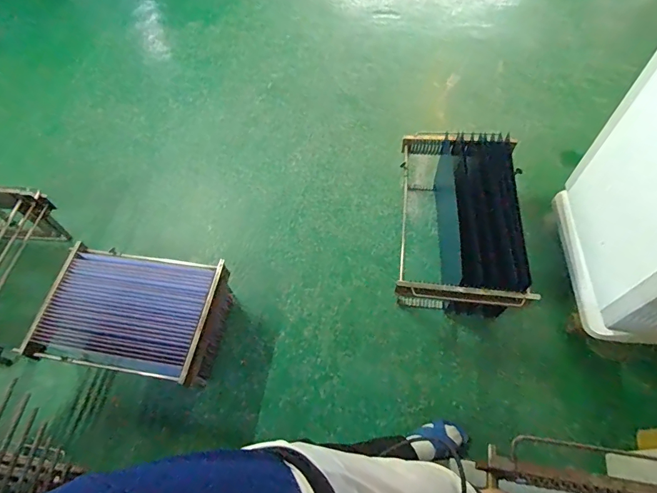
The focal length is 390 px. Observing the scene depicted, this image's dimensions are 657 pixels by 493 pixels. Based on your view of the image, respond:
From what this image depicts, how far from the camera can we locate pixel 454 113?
220.3cm

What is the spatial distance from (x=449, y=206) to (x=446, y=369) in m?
0.707

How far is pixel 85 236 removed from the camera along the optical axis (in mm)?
1746

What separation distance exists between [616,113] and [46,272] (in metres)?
2.292

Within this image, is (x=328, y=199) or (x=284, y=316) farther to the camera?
(x=328, y=199)

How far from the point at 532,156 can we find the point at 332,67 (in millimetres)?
1258

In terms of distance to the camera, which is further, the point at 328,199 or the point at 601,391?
the point at 328,199

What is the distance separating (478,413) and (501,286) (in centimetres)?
43.7

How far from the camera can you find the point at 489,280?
1255mm

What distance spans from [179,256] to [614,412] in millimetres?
1727

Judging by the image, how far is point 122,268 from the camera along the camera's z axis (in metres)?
1.429

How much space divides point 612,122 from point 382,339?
41.12 inches

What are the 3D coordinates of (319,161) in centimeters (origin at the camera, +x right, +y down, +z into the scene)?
(-4.8, -41.9, 193.9)

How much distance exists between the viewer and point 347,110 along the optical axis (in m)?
2.178

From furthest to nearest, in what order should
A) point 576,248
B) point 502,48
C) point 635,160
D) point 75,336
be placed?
point 502,48 > point 576,248 > point 75,336 > point 635,160

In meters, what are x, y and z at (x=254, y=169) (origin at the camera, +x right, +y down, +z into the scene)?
(-0.370, -0.379, 1.946)

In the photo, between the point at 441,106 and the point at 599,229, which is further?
the point at 441,106

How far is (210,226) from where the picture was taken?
178.2cm

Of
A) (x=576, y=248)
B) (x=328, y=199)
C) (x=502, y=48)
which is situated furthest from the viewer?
(x=502, y=48)

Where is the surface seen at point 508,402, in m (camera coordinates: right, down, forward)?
(0.600, 0.521, 1.333)

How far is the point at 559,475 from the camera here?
552mm

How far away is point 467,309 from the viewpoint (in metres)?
1.469

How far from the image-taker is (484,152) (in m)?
1.450
